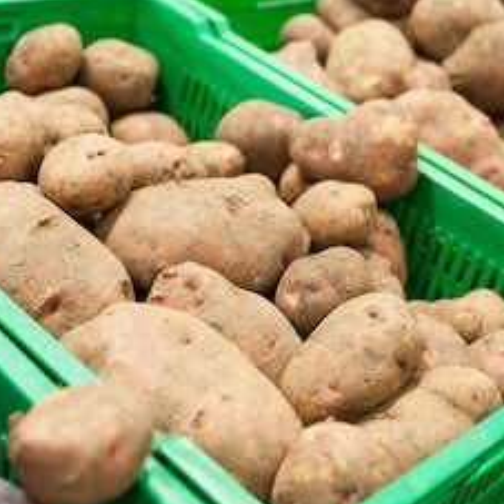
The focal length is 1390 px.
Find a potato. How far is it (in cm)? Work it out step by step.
Position in the image: (192, 387)
Endpoints: (96, 316), (285, 454)
Apparent size = sqrt((285 - 96)**2 + (454 - 316)**2) = 234 px
Real size ~ 12.2 cm
Depth = focal length * real size / apparent size = 1390 * 12.2 / 234 = 72.5 cm
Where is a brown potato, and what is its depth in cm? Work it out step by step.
Position in the image: (81, 447)
Endpoints: (18, 476), (147, 414)
Apparent size = sqrt((147 - 18)**2 + (476 - 414)**2) = 143 px
Real size ~ 6.2 cm
Depth = focal length * real size / apparent size = 1390 * 6.2 / 143 = 60.3 cm
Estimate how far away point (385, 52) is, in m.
1.114
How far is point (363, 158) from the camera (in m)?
0.930
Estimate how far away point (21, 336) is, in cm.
67.7
